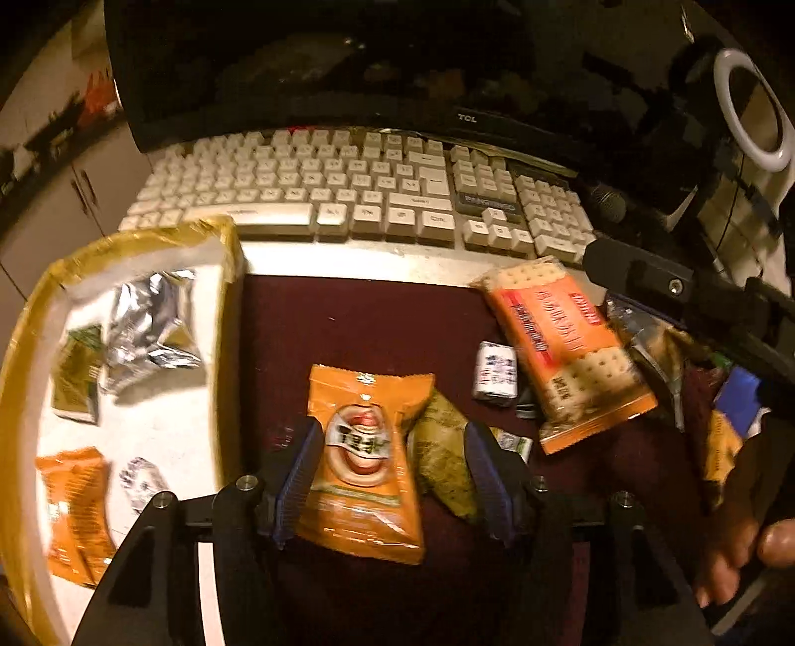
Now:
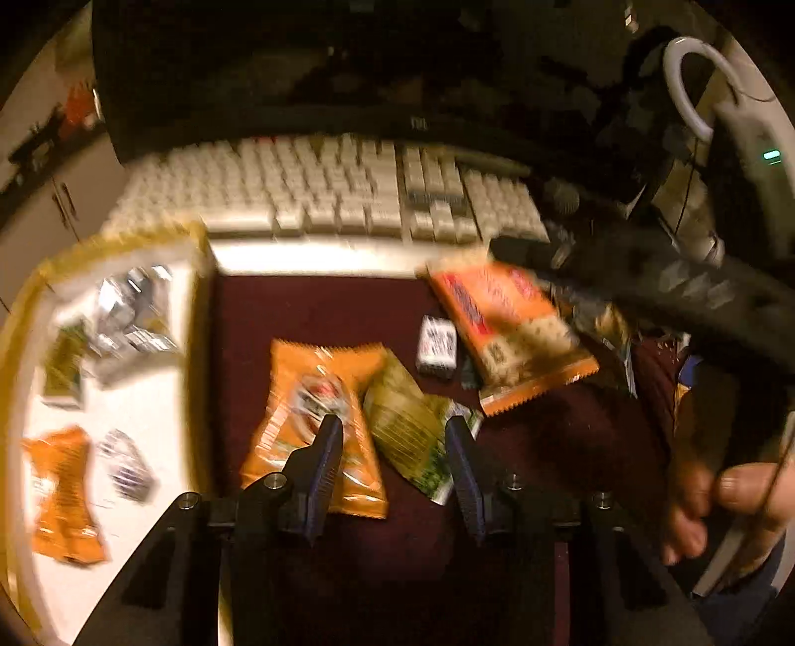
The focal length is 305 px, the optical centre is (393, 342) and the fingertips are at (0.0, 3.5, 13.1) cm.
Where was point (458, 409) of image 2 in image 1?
[510, 437]
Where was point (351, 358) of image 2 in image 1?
[396, 385]
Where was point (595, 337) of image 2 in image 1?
[651, 368]
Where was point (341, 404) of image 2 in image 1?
[383, 438]
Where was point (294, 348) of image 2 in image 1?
[334, 372]
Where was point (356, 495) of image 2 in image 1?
[391, 541]
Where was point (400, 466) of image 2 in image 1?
[453, 504]
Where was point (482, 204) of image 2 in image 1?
[535, 212]
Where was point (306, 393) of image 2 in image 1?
[345, 426]
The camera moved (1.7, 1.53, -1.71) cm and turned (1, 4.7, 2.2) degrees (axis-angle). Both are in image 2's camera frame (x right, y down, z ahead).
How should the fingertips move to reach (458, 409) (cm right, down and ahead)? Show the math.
In image 1: (510, 437)
Lens distortion: too large to triangulate
Estimated depth ≈ 15.9 cm
Right of the camera ≈ 3.5 cm
Down from the camera ≈ 3.6 cm
From the fingertips = (right, down, depth) - fingertips = (3.5, 3.6, 15.9) - (0.0, 3.5, 13.1) = (3.5, 0.1, 2.8) cm
Would the fingertips close on that exact spot? no
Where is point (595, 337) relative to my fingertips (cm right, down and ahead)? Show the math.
In image 1: (651, 368)
Lens distortion: too large to triangulate
Estimated depth ≈ 16.5 cm
Right of the camera ≈ 12.9 cm
Down from the camera ≈ -0.4 cm
From the fingertips = (right, down, depth) - fingertips = (12.9, -0.4, 16.5) - (0.0, 3.5, 13.1) = (12.9, -3.9, 3.4) cm
Would the fingertips close on that exact spot? no
